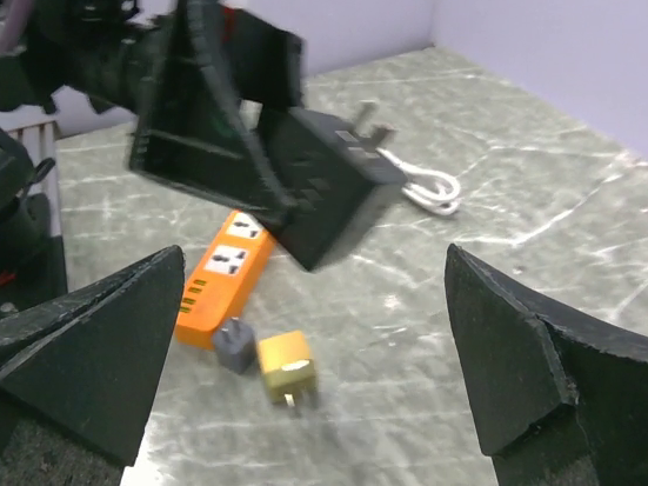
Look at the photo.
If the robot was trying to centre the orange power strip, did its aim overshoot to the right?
yes

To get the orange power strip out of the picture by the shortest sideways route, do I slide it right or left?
left

